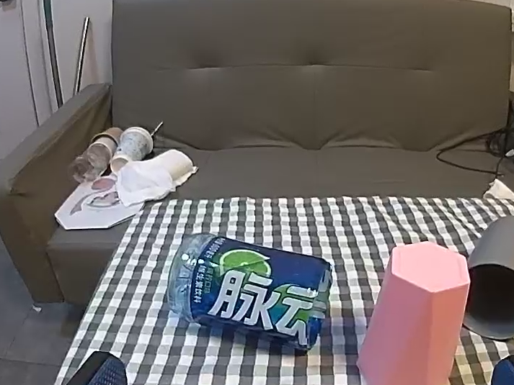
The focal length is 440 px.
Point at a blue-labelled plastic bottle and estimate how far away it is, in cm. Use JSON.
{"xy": [251, 290], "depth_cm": 29.6}
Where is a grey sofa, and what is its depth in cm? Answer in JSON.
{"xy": [311, 127], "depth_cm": 120.0}
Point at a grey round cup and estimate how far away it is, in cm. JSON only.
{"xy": [505, 288], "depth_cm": 36.7}
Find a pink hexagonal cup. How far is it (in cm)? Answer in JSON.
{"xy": [414, 319], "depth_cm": 24.9}
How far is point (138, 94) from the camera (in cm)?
114.8
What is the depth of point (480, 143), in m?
1.229
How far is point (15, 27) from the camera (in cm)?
111.3
